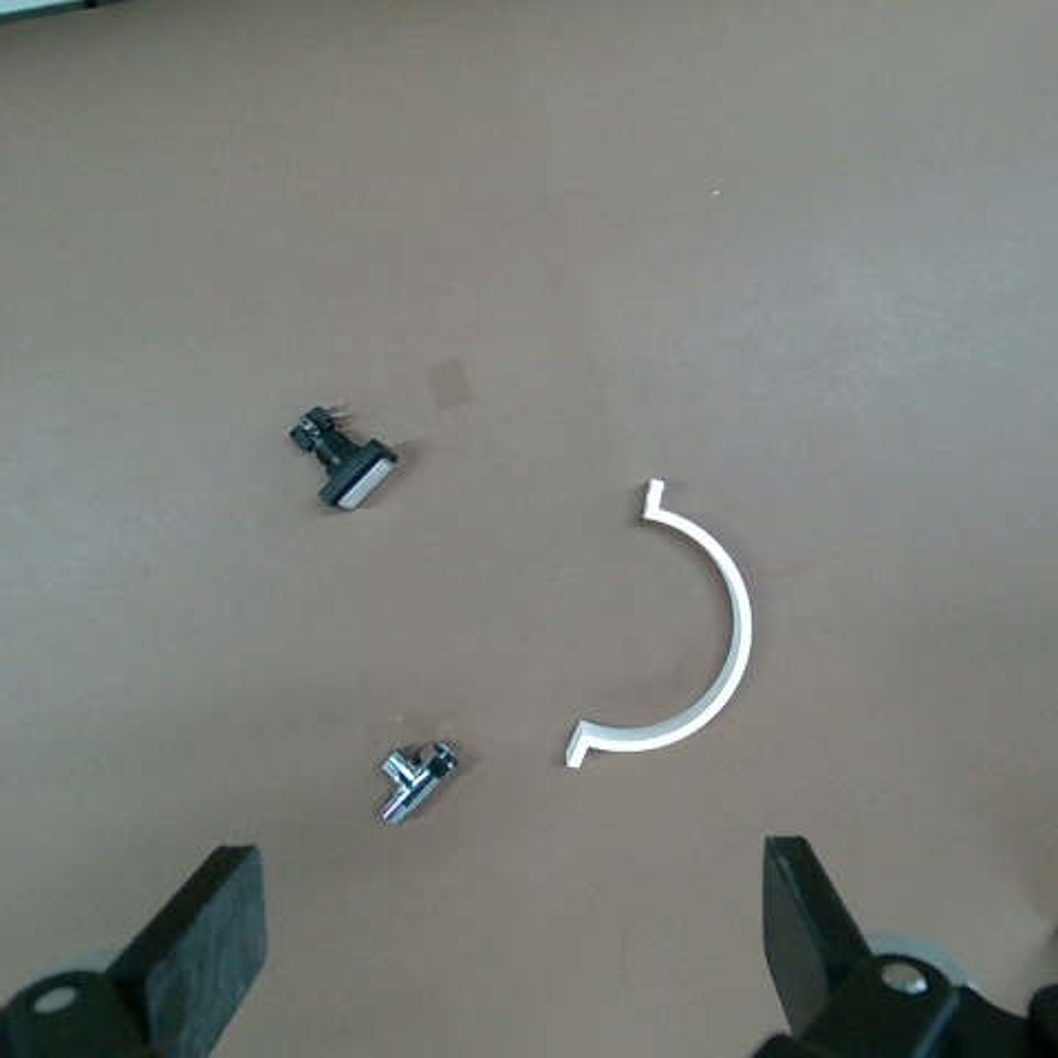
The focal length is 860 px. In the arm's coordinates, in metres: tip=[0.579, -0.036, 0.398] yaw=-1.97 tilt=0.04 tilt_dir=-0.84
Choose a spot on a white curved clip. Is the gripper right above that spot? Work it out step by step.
White curved clip: at (591, 737)
Going straight down, the gripper lands at: (546, 599)
Offset right in the image ≈ 0.028 m
Offset up in the image ≈ -0.091 m
Image right, in the arm's axes = (cos(yaw), sin(yaw)) = (cos(-1.97), sin(-1.97)) = (-0.389, -0.921)
Image up, in the arm's axes = (-sin(yaw), cos(yaw)) = (0.921, -0.389)
Move = offset right × image right + offset up × image up = 0.028 × (-0.389, -0.921) + (-0.091) × (0.921, -0.389) = (-0.095, 0.010) m
Target = tip + move = (0.579, -0.036) + (-0.095, 0.010) = (0.484, -0.026) m
Length of the move = √((-0.095)² + 0.010²) = 0.096 m
Lined up (within 0.02 m)? 0.096 ≥ 0.02, so no
